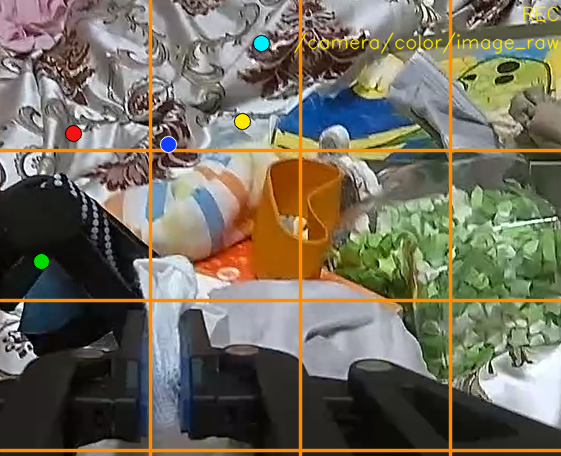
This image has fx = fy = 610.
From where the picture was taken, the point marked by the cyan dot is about seven hundred seventeen millimetres away.
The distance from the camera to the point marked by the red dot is six hundred thirty-seven millimetres.
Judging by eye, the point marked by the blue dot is five hundred seventy-two millimetres from the camera.
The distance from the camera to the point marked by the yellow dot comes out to six hundred fifty-nine millimetres.
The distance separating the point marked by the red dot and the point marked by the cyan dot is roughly two hundred fifty-four millimetres.
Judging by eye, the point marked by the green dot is one hundred eighty-eight millimetres from the camera.
